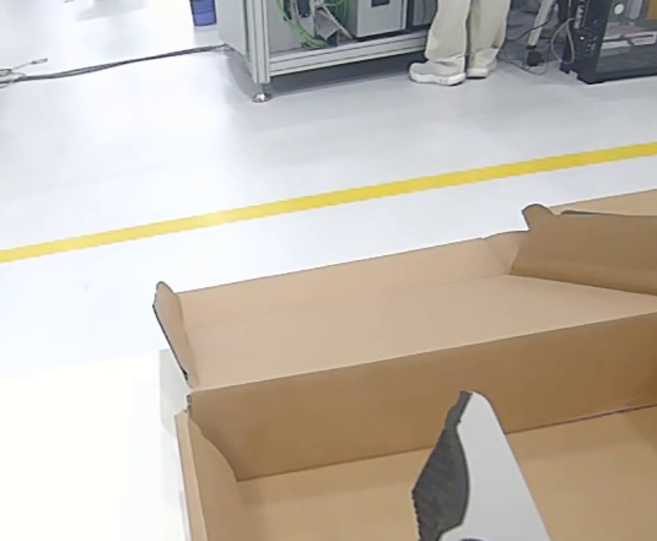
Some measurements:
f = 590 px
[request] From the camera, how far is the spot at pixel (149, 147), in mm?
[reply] Roughly 2719 millimeters
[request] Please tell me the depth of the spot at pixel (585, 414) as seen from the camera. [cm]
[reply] Roughly 41 centimeters
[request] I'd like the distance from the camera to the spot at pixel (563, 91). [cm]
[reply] Roughly 302 centimeters
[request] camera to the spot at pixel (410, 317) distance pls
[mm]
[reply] Roughly 438 millimeters
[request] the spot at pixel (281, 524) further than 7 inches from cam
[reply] Yes
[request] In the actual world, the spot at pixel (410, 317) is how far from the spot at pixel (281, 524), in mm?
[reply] Roughly 174 millimeters
